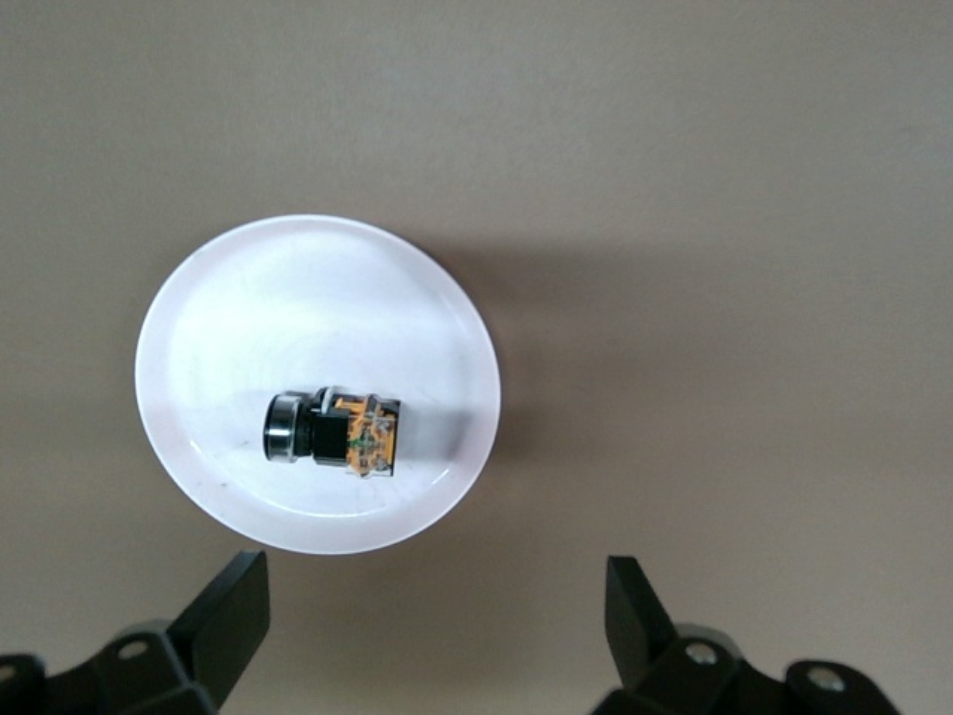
For the white plate, the width is 184 mm.
